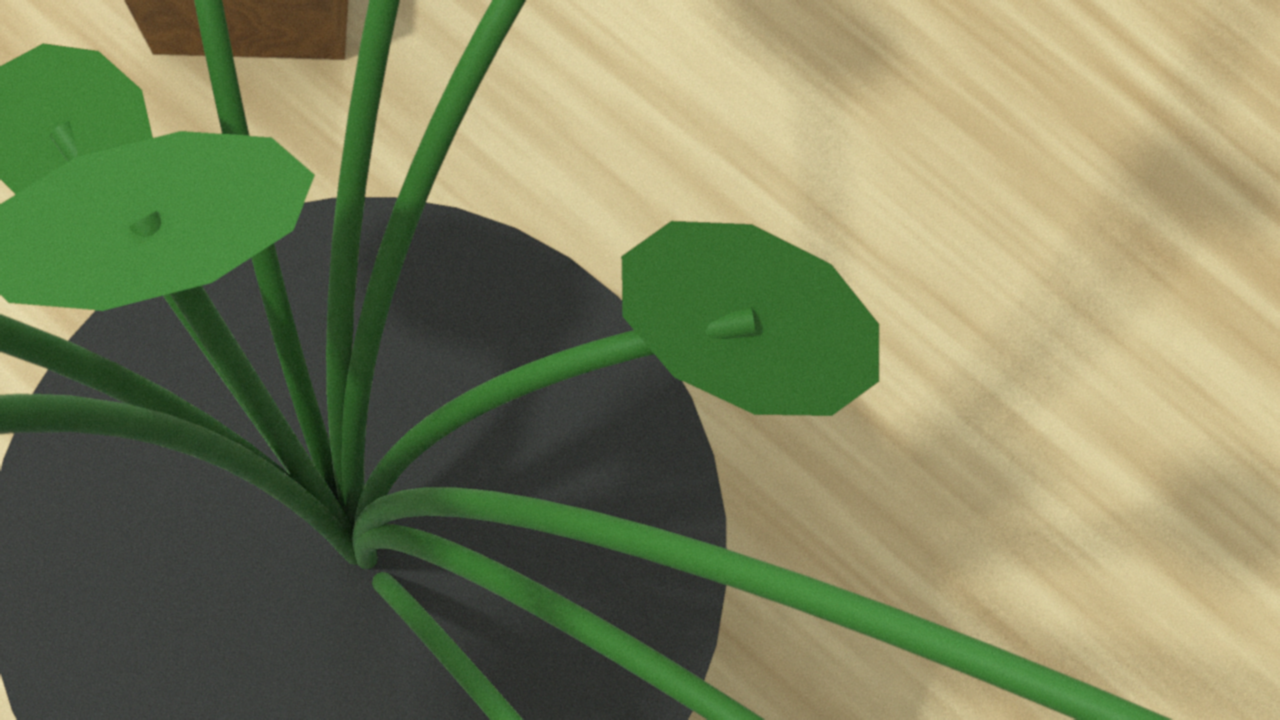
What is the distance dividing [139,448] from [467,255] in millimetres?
72

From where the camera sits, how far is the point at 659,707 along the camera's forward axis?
464 mm

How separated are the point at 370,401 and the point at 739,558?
20.1 centimetres

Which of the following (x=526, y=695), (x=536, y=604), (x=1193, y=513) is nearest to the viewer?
(x=536, y=604)

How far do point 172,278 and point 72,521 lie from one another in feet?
0.60

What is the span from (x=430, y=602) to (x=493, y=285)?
2.43 inches

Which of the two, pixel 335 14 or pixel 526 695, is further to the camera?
pixel 335 14

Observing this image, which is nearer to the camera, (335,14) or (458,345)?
(458,345)

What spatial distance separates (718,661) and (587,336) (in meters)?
0.14

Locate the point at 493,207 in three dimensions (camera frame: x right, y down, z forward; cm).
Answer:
(-3.6, -3.7, 61.6)

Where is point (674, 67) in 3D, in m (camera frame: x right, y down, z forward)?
(0.009, -0.072, 0.624)

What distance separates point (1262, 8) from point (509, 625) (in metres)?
0.28

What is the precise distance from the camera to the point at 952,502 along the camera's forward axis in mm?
599

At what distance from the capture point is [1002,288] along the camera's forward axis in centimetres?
61.1

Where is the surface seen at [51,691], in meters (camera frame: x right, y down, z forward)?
(-0.108, 0.061, 0.464)

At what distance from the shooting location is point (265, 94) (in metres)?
0.62

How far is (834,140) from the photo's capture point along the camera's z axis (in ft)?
2.03

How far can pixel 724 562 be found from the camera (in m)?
0.29

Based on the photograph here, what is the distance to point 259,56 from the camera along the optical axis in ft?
2.05

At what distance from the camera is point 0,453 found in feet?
1.97

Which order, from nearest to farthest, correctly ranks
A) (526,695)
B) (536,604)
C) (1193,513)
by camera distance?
(536,604) < (526,695) < (1193,513)

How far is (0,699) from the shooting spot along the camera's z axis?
1.928 ft
